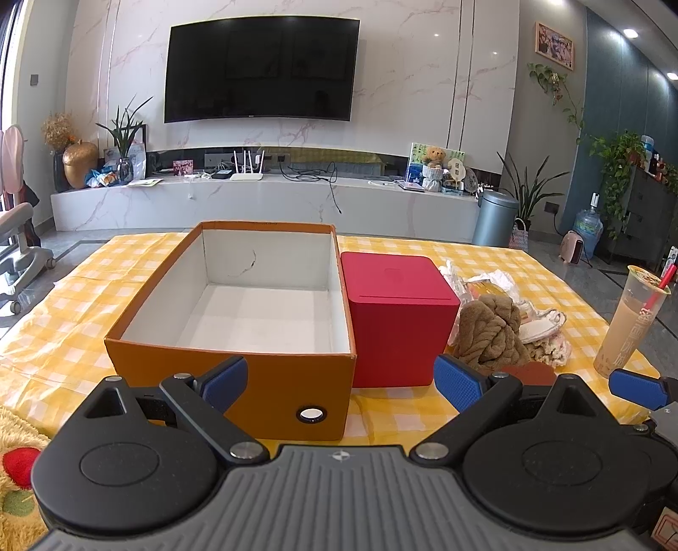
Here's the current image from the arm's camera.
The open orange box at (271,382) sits 0.22 meters from the camera.
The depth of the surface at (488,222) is 1.65 meters.
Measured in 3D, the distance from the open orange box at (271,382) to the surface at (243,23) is 1.93 meters.
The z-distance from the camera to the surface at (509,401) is 0.08 meters.
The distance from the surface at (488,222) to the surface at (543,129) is 1.00 meters.
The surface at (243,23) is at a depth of 1.26 meters.
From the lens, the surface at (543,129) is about 1.75 meters away.
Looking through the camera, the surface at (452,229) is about 1.83 meters away.
